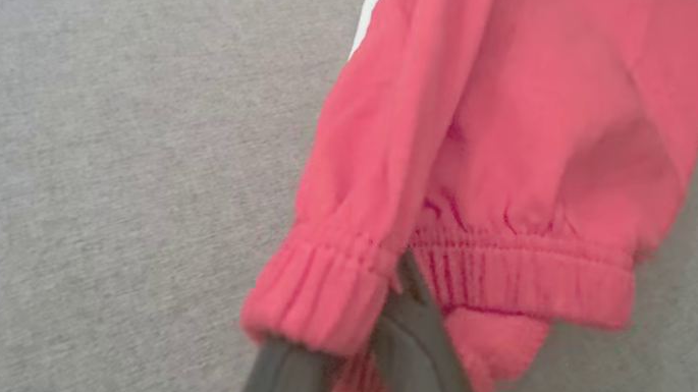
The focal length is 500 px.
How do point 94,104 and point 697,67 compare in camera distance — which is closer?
point 94,104

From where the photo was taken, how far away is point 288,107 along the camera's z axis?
19.6cm

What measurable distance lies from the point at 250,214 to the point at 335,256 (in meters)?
0.09

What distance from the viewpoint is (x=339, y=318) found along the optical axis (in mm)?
72

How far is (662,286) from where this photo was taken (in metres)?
0.19

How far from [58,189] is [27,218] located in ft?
0.04

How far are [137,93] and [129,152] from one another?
29 millimetres

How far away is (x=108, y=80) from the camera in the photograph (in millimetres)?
188

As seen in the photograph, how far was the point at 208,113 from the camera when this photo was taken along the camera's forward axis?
18.8 centimetres

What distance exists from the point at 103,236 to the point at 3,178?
0.04m

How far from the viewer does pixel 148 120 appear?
0.18 meters

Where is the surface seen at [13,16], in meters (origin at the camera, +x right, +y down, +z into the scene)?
(-0.139, -0.074, 0.202)

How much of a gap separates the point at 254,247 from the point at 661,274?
0.510 ft

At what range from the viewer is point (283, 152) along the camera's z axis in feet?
0.60

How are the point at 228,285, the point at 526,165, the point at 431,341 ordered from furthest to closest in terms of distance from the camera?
the point at 228,285 > the point at 526,165 > the point at 431,341

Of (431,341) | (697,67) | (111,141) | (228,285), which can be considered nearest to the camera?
(431,341)

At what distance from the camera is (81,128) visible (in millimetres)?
173

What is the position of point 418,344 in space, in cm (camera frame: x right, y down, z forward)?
(1.0, 2.2, 7.3)

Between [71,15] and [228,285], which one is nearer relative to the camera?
[228,285]

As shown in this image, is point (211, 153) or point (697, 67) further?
point (697, 67)

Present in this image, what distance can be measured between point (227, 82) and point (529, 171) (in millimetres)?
125

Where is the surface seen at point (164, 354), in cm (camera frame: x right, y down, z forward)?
(-5.0, 4.3, 13.7)

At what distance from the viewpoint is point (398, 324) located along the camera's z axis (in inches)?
3.00
